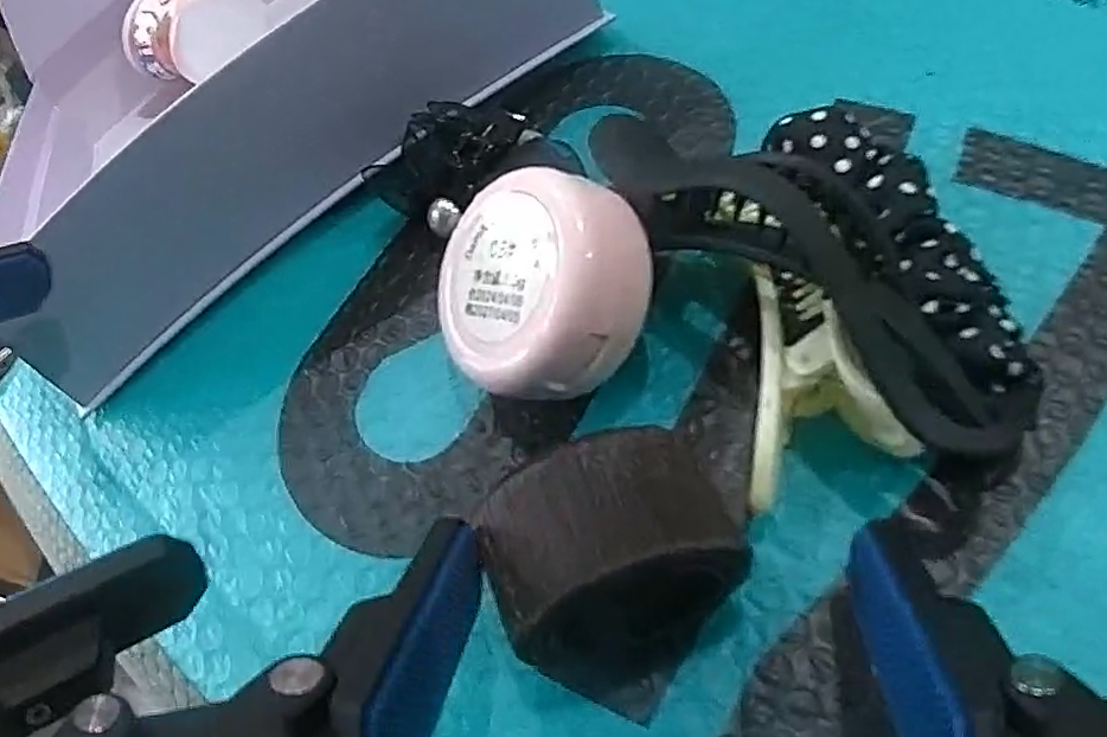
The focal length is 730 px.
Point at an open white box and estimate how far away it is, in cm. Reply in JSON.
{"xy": [339, 126], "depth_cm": 19.3}
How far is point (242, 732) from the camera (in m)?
0.062
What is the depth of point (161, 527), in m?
0.161
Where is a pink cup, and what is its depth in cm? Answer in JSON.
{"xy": [191, 31], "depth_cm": 24.2}
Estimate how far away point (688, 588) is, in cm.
12.4
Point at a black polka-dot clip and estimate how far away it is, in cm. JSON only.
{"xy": [908, 244], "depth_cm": 14.5}
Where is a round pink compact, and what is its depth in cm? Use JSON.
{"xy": [546, 280], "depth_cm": 14.1}
